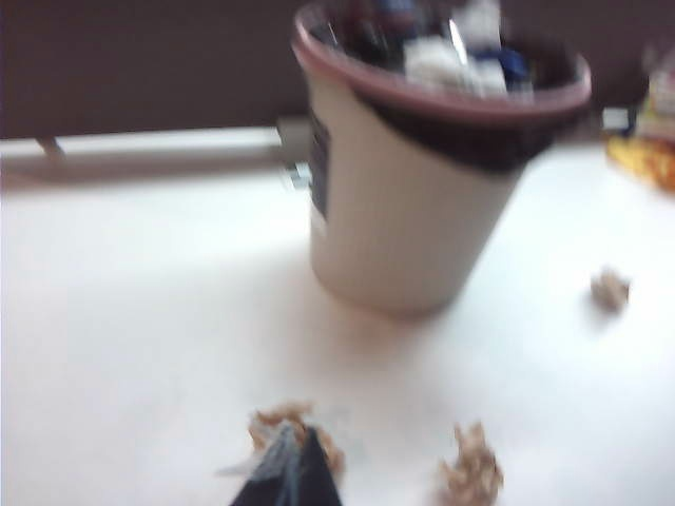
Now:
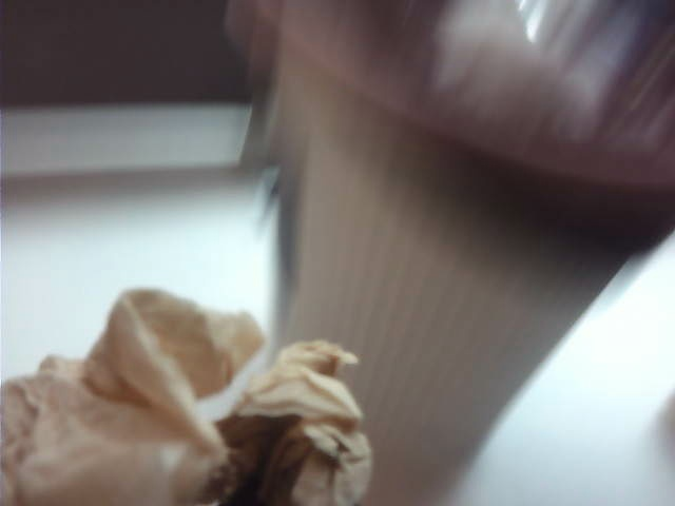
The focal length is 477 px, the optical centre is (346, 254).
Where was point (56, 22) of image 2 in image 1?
[152, 66]
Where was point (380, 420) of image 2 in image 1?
[378, 305]
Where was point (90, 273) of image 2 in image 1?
[184, 232]
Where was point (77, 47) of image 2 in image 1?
[165, 83]
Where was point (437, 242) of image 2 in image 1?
[400, 177]
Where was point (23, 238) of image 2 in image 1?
[137, 211]
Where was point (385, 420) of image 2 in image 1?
[382, 305]
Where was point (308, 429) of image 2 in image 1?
moved
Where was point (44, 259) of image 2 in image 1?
[153, 224]
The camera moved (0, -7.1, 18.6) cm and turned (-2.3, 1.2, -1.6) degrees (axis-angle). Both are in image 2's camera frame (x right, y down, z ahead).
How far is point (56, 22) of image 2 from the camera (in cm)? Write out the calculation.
Same point in image 1: (152, 66)
Lens distortion: small
With the camera's turn undone = (152, 66) rotated by (2.3, -1.2, 1.6) degrees = (143, 36)
Parallax in x = 143 − 56 = 87 px
Pixels from centre = 143 − 346 = -203 px
Depth = (focal length × move right − pixels from centre × move ahead) / parallax = (477 × 0 − (-203) × 18.6) / 87 = (0 − (-3775.8)) / 87 = 3775.8 / 87 = 43.4 cm
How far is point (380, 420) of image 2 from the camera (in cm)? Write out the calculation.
Same point in image 1: (378, 305)
Lens distortion: small
With the camera's turn undone = (378, 305) rotated by (2.3, -1.2, 1.6) degrees = (367, 286)
Parallax in y = 286 − 420 = -134 px
Pixels from centre = 286 − 254 = 32 px
Depth = (focal length × move down − pixels from centre × move ahead) / parallax = (477 × (-7.1) − 32 × 18.6) / (-134) = (-3386.7 − 595.2) / (-134) = -3981.9 / (-134) = 29.7 cm
